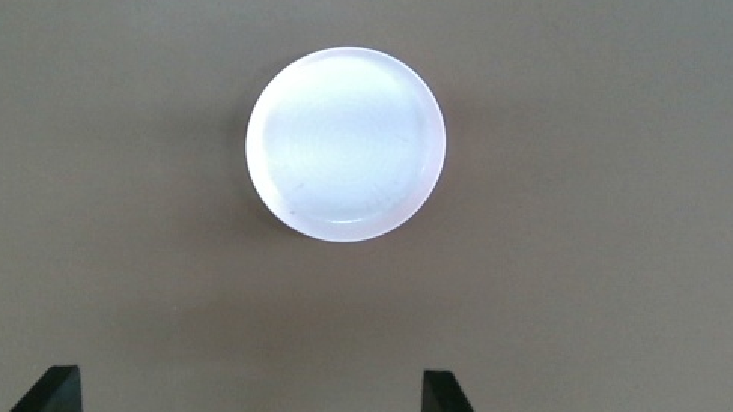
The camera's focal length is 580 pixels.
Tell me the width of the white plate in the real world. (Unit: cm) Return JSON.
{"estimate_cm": 18.6}
